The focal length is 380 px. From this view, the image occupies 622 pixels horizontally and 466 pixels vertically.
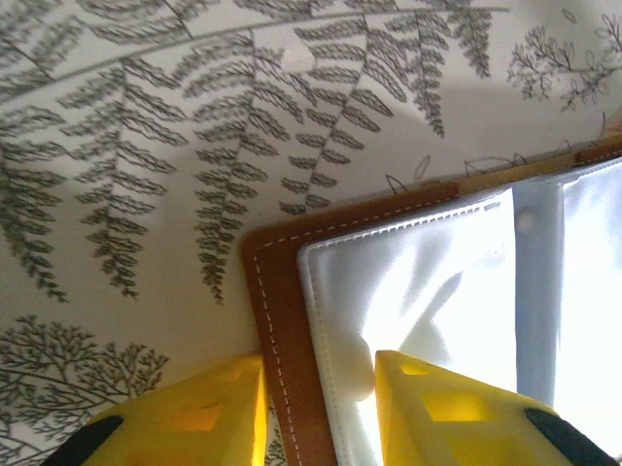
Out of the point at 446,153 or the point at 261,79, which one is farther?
the point at 446,153

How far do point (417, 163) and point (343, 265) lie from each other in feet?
0.11

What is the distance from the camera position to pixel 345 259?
8.8cm

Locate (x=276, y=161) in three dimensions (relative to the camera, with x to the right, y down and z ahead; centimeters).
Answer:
(-0.8, -1.6, 8.2)

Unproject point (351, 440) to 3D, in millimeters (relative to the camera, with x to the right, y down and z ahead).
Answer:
(10, 56, 102)

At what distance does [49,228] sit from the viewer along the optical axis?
2.75 inches

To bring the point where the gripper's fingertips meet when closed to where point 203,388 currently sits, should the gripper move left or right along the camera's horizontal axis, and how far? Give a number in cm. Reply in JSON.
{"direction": "left", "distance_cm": 2.4}

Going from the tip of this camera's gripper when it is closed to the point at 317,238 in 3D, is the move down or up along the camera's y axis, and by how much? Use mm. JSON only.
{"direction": "up", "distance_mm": 33}

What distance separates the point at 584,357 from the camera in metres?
0.13

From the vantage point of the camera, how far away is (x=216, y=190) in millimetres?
79

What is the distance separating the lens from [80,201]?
71mm

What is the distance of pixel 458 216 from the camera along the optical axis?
0.10m

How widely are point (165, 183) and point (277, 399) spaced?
59 mm

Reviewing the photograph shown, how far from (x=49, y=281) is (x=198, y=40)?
0.178ft

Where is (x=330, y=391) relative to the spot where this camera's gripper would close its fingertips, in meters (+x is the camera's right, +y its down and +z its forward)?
(0.002, 0.006, 0.002)

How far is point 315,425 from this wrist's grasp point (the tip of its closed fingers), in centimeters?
1.7

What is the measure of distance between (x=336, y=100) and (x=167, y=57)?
0.04 metres

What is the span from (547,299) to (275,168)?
9.0cm

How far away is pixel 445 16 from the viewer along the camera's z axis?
8.8 centimetres

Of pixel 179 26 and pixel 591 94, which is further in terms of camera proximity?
pixel 591 94

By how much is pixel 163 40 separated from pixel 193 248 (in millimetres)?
40

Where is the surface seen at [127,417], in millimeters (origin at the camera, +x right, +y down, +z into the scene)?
(-32, 32, 64)

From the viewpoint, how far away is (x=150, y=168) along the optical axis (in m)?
0.07

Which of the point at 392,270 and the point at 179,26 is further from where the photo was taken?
the point at 392,270

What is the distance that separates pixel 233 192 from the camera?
8.1cm
